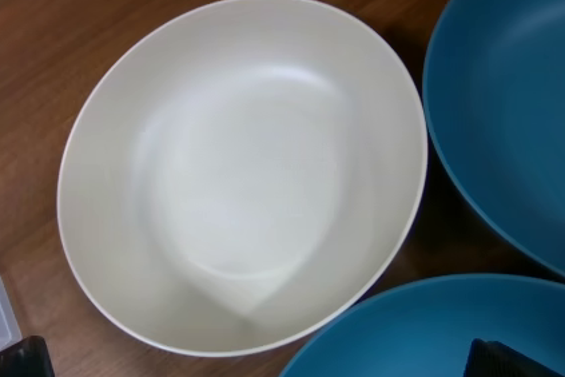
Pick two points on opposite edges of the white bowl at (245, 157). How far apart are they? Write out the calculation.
Real span ~ 20.0 cm
Edges: (81, 287), (401, 64)
Span in the image = sqrt((401 - 81)**2 + (287 - 64)**2) = 390 px
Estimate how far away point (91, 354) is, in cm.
26.2
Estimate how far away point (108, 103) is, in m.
0.270
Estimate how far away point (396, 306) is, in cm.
18.6
